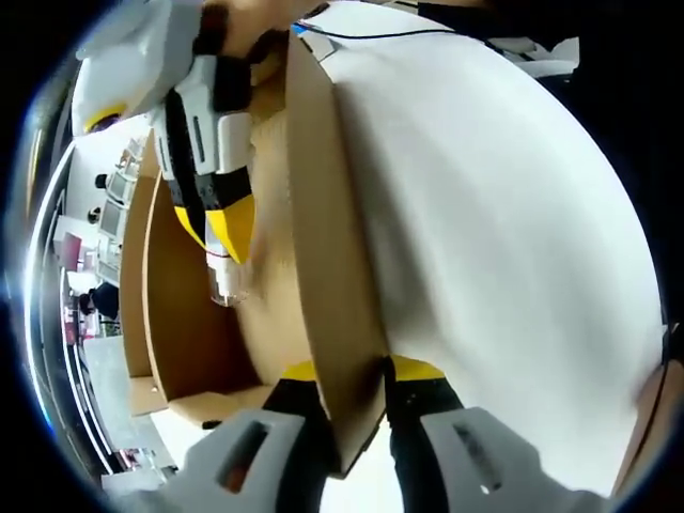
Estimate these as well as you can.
If I'm looking through this camera, how far away is the table near (x=502, y=235)? About 5in
Looking at this photo, what's the depth of the surface at (x=467, y=181)? About 5in
How far back from the lens is the cardboard wall near (x=331, y=278)? About 4in
Depth to the surface at (x=440, y=118), please. About 6in
Along the viewing direction, how far away is the surface at (x=242, y=138)? About 4in
